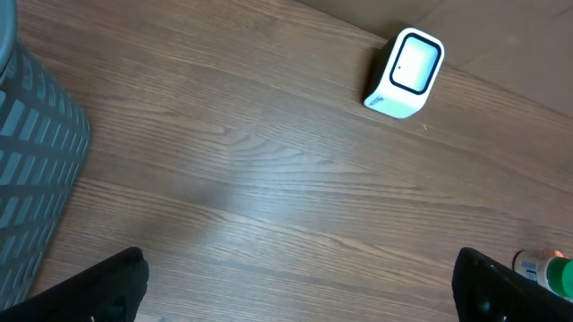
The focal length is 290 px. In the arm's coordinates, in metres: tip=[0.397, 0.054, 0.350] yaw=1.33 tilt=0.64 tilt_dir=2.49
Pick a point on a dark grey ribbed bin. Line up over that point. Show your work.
Dark grey ribbed bin: at (45, 125)
Spot straight below the gripper: (219, 211)
Gap right in the image ≈ -0.159 m
Gap up in the image ≈ 0.081 m
Image right, in the arm's axes = (cos(yaw), sin(yaw)) = (cos(1.33), sin(1.33)) = (0.238, 0.971)
Image up, in the arm's axes = (-sin(yaw), cos(yaw)) = (-0.971, 0.238)
Move = gap right · image right + gap up · image up = -0.159 · (0.238, 0.971) + 0.081 · (-0.971, 0.238) = (-0.116, -0.135) m
Goal = tip + move = (0.397, 0.054) + (-0.116, -0.135) = (0.281, -0.081) m
Distance to move = √((-0.116)² + (-0.135)²) = 0.178 m
Already lined up (within 0.02 m)? 0.178 ≥ 0.02, so no
